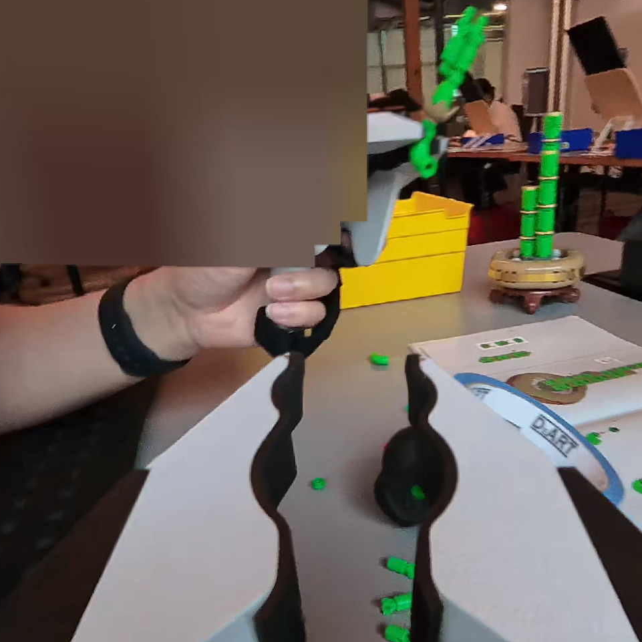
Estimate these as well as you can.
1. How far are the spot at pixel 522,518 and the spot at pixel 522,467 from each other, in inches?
0.5 inches
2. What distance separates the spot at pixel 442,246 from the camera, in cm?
64.0 centimetres
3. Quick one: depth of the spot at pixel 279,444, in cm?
10.0 centimetres
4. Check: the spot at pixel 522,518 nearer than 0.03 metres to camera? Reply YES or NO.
NO
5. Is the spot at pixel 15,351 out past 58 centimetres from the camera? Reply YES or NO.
NO
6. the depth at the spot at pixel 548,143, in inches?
21.7 inches
